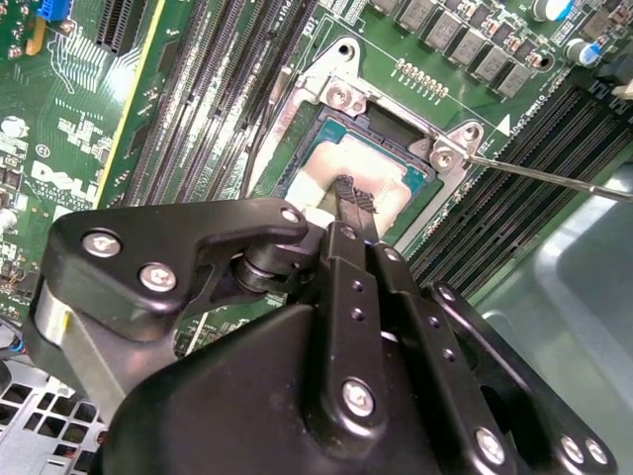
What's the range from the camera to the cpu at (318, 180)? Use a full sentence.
The z-distance from the camera to the cpu at (318, 180) is 0.149 m.
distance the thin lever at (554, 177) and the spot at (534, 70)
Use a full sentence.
A straight line from the thin lever at (554, 177) to the spot at (534, 70) would be 0.046 m long.
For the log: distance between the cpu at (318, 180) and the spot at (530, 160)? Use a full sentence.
A straight line from the cpu at (318, 180) to the spot at (530, 160) would be 0.084 m long.
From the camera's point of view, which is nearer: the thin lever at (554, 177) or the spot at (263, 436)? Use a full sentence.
The thin lever at (554, 177) and the spot at (263, 436) differ in depth, and the closer of them is the spot at (263, 436).
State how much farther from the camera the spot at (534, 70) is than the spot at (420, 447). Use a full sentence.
How much farther the spot at (534, 70) is than the spot at (420, 447) from the camera: 0.069 m.
